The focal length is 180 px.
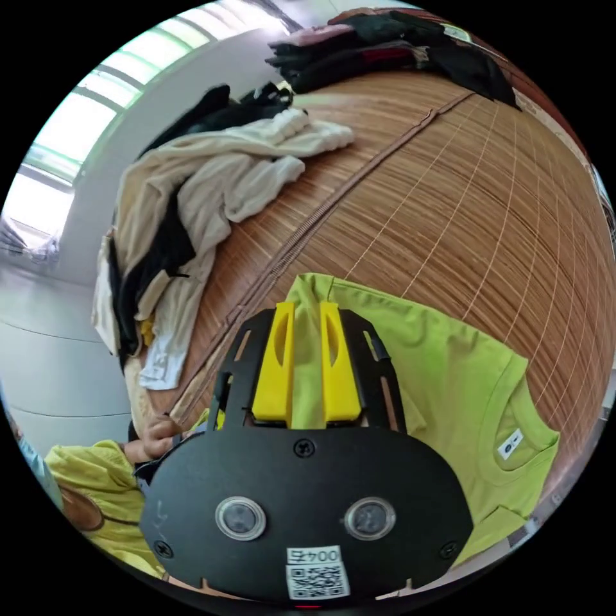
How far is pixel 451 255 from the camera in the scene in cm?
15.7

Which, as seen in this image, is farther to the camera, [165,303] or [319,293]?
[165,303]

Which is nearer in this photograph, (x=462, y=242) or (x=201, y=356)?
(x=462, y=242)

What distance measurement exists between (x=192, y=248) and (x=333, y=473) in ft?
1.04

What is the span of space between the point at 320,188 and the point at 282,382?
26.4 cm

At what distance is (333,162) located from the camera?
0.746ft

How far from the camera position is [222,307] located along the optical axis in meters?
0.26

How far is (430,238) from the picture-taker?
16.8cm

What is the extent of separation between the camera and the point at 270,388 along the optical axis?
6.8cm

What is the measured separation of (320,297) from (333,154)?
250 millimetres

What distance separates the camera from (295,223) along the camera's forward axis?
9.14 inches

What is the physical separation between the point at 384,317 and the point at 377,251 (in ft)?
0.25

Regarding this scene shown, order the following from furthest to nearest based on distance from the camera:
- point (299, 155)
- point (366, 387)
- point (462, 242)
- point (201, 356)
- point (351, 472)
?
point (201, 356) > point (299, 155) > point (462, 242) > point (366, 387) > point (351, 472)

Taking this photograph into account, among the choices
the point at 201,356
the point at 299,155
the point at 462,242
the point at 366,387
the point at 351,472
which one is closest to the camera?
the point at 351,472

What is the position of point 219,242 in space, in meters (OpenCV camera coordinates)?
(-0.163, -0.128, 0.290)

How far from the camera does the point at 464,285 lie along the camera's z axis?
14.9cm

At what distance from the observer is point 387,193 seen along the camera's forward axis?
0.19 metres

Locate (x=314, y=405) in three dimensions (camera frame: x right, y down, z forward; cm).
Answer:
(0.5, 10.1, 18.6)

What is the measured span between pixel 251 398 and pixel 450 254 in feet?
0.73

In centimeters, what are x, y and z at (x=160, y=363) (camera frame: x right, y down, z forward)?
(-32.0, 10.6, 29.8)

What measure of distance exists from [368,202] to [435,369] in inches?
8.25

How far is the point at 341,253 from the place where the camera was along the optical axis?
0.20 meters

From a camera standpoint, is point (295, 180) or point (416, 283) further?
point (295, 180)
